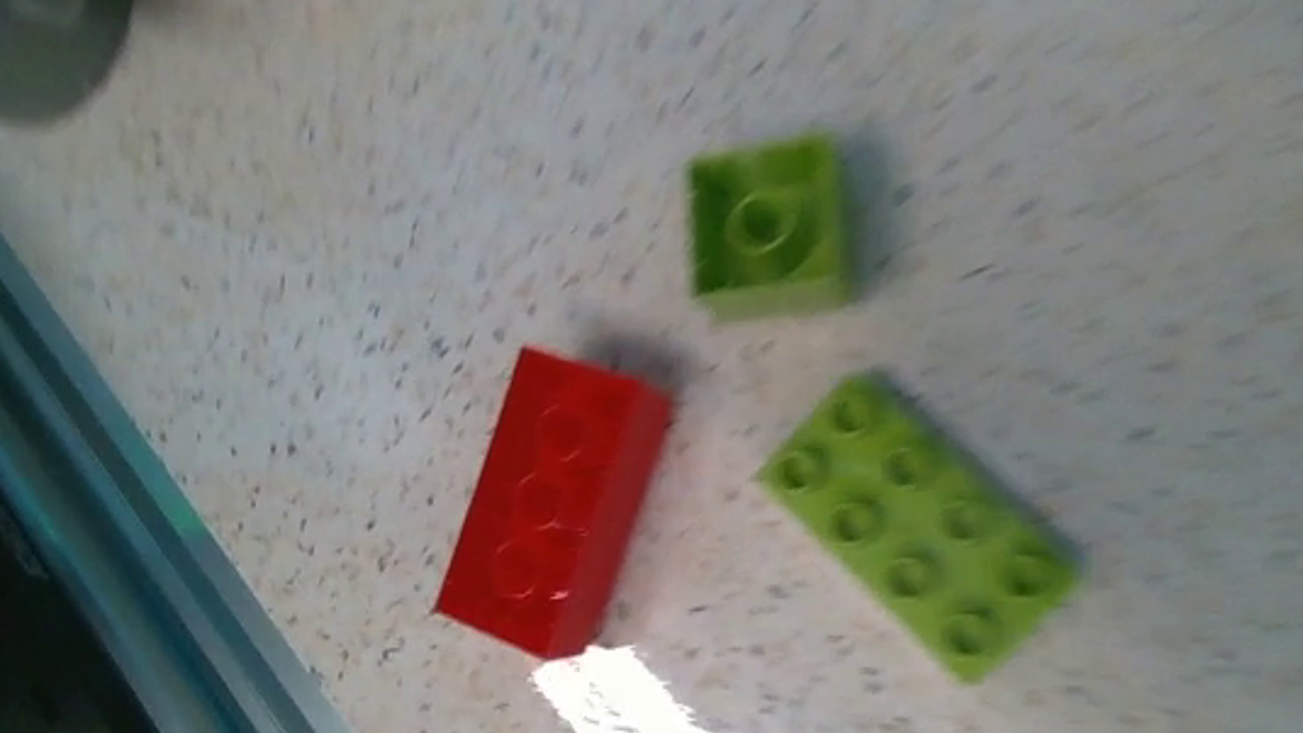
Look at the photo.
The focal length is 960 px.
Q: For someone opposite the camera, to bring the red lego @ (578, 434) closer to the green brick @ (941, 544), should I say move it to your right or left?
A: left
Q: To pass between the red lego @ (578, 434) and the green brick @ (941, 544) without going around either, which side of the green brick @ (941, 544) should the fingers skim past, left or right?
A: left
